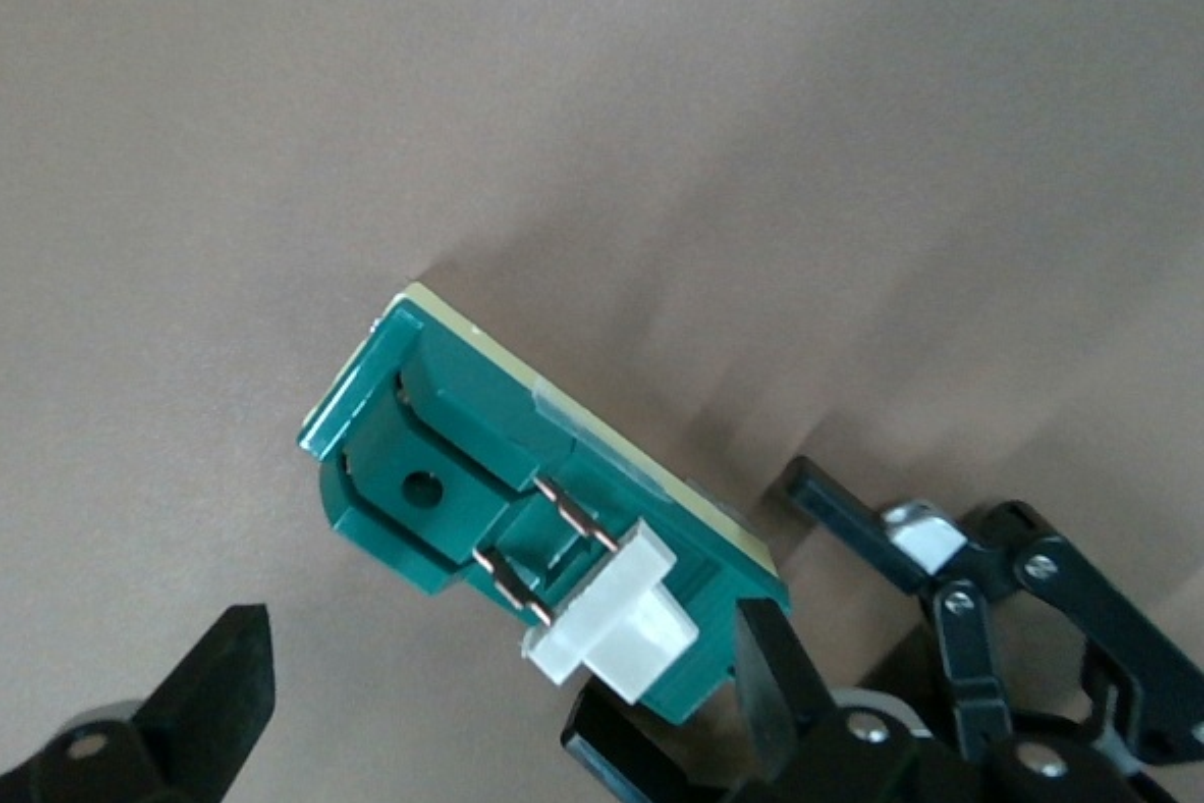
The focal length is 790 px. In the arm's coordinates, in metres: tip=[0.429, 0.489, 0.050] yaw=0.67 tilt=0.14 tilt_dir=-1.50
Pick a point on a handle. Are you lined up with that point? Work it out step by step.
Handle: at (604, 630)
Where the gripper would land: (512, 580)
Gap right in the picture ~ 0.021 m
Gap up in the picture ~ -0.006 m
Picture right, in the arm's axes = (cos(yaw), sin(yaw)) = (cos(0.67), sin(0.67)) = (0.784, 0.621)
Picture up, in the arm's axes = (-sin(yaw), cos(yaw)) = (-0.621, 0.784)
Move = gap right * picture right + gap up * picture up = 0.021 * (0.784, 0.621) + (-0.006) * (-0.621, 0.784) = (0.020, 0.008) m
New position = tip + move = (0.429, 0.489) + (0.020, 0.008) = (0.449, 0.497) m
Distance to move = sqrt(0.020**2 + 0.008**2) = 0.022 m
Lined up (within 0.02 m)? 0.022 >= 0.02, so no
